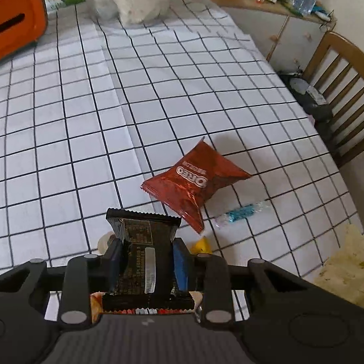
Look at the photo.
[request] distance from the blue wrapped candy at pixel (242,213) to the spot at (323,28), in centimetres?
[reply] 90.7 cm
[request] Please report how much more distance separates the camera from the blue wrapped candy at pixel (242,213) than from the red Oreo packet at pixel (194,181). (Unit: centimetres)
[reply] 4.2 cm
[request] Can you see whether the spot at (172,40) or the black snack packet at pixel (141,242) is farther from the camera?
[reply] the spot at (172,40)
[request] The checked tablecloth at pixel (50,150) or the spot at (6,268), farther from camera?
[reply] the checked tablecloth at pixel (50,150)
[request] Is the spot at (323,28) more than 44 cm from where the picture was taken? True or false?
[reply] true
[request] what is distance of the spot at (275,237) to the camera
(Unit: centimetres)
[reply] 29.7 cm
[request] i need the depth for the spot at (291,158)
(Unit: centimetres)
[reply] 35.9 cm
